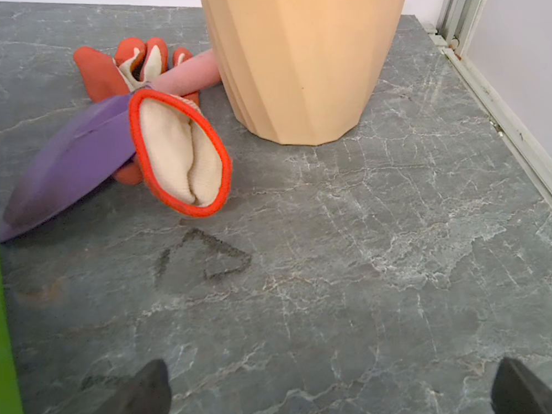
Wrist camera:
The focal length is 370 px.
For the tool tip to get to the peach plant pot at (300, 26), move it 17 mm left, 65 mm up and 141 mm forward.
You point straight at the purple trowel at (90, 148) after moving 141 mm left and 4 mm up.
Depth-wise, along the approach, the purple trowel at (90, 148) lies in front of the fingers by 135 mm.
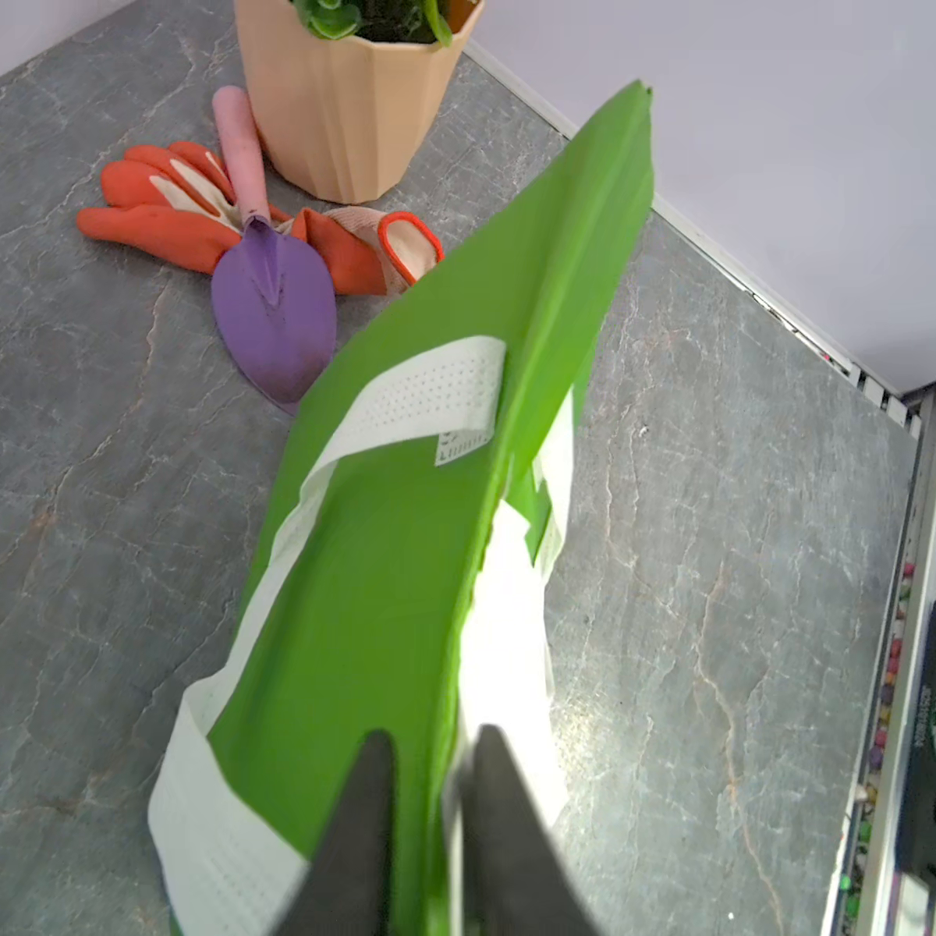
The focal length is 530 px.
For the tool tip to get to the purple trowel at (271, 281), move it 88 mm left, 37 mm up and 258 mm forward.
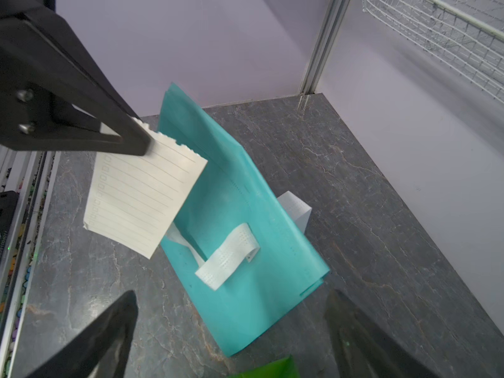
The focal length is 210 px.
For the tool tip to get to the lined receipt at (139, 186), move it 68 mm left, 17 mm up and 74 mm forward.
